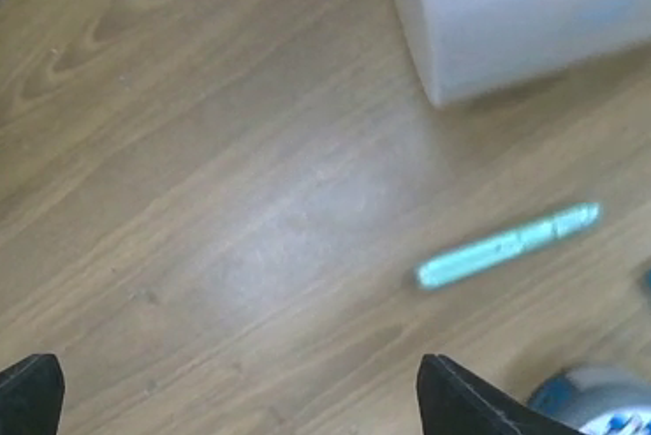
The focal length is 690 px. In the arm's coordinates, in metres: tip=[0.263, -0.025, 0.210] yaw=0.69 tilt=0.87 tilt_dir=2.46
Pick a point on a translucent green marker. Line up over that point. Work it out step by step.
Translucent green marker: pixel (470, 259)
Going straight down, the gripper lands at: (347, 306)
Error right in the image ≈ 0.058 m
Error up in the image ≈ 0.023 m
Image right, in the arm's axes = (cos(yaw), sin(yaw)) = (cos(0.69), sin(0.69)) = (0.771, 0.637)
Image up, in the arm's axes = (-sin(yaw), cos(yaw)) = (-0.637, 0.771)
Move = error right × image right + error up × image up = 0.058 × (0.771, 0.637) + 0.023 × (-0.637, 0.771) = (0.030, 0.055) m
New position = tip + move = (0.263, -0.025) + (0.030, 0.055) = (0.293, 0.030) m
Distance to move = √(0.030² + 0.055²) = 0.063 m
Lined up already (within 0.02 m)? 0.063 ≥ 0.02, so no
